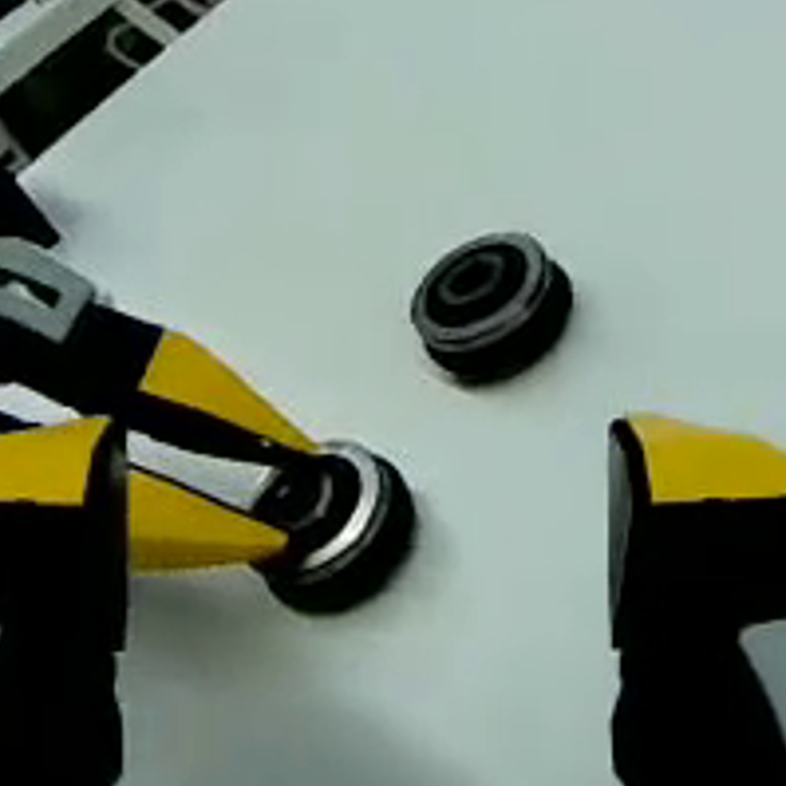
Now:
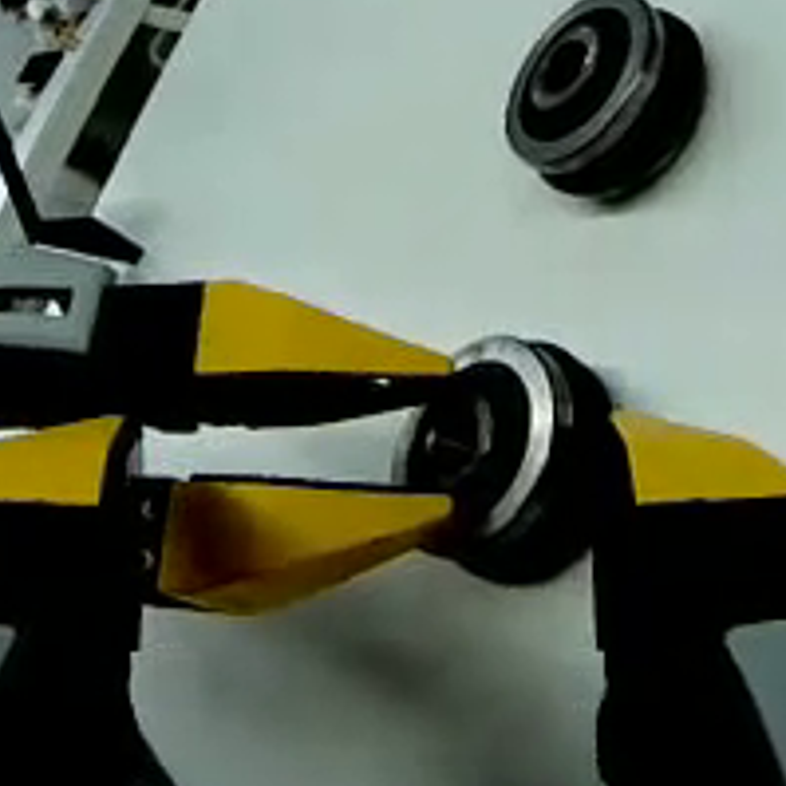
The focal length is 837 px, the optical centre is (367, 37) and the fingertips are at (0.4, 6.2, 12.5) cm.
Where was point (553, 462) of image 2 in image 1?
[363, 538]
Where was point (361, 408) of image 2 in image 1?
[242, 455]
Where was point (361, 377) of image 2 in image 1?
[251, 434]
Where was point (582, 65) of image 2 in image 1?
[484, 283]
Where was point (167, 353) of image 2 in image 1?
[121, 369]
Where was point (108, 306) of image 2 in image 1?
[86, 316]
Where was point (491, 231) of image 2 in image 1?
[374, 366]
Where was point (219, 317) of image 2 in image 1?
[166, 357]
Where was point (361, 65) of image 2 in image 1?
[313, 182]
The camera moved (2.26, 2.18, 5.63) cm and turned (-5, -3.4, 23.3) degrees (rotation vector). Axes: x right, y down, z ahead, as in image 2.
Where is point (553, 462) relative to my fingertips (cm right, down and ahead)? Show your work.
Match in image 1: (363, 538)
Lens distortion: too large to triangulate
Depth by eye ≈ 11.5 cm
Right of the camera ≈ 2.9 cm
Down from the camera ≈ 6.6 cm
From the fingertips = (right, down, depth) - fingertips = (2.9, 6.6, 11.5) - (0.4, 6.2, 12.5) = (2.5, 0.4, -1.0) cm
Between the fingers? maybe
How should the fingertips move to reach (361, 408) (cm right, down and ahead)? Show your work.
Match in image 1: (242, 455)
Lens distortion: too large to triangulate
Depth by eye ≈ 14.2 cm
Right of the camera ≈ -0.1 cm
Down from the camera ≈ 6.8 cm
From the fingertips = (right, down, depth) - fingertips = (-0.1, 6.8, 14.2) - (0.4, 6.2, 12.5) = (-0.5, 0.6, 1.7) cm
Between the fingers? no
